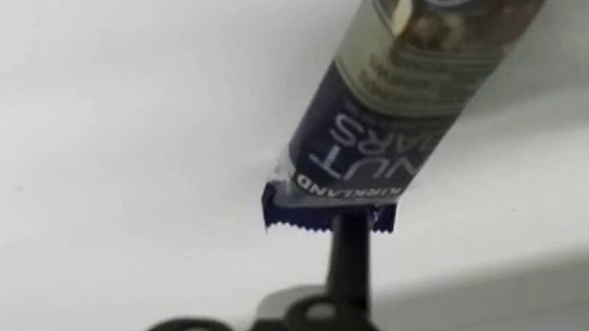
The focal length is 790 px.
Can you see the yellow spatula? no
